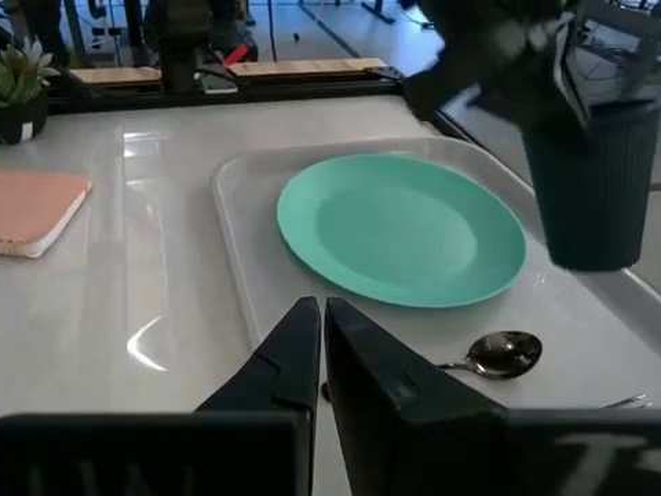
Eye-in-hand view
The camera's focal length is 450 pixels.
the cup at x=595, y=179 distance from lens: 29.1 centimetres
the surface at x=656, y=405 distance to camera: 34.7 centimetres
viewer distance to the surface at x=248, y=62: 76.5 centimetres
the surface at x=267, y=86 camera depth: 70.9 centimetres
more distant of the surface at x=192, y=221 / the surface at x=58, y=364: the surface at x=192, y=221
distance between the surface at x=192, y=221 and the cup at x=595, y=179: 34.4 centimetres
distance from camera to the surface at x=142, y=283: 37.7 centimetres
